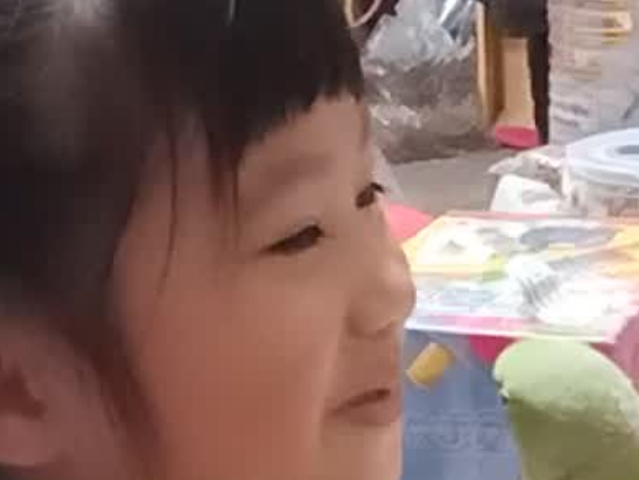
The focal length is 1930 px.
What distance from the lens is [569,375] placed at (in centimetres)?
53

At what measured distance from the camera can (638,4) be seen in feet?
3.57

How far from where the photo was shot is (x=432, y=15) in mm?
3279

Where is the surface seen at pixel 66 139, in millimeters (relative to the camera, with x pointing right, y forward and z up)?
(-68, 524, 27)

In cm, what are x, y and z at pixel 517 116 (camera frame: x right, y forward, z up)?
(35, 336, 21)

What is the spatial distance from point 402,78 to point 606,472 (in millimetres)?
2740

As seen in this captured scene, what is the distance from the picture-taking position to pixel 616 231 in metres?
0.83

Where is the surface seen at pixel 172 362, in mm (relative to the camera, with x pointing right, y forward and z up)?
(-41, 542, -34)

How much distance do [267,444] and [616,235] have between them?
1.02ft

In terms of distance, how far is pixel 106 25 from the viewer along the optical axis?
536 mm

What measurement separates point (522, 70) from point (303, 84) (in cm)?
281

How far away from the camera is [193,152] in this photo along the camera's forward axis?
536 mm

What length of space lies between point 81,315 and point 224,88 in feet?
0.25

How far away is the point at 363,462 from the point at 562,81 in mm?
587

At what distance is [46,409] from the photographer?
0.55 m

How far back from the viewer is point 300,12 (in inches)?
23.0

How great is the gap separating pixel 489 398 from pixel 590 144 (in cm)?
36

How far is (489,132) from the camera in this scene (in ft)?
10.9
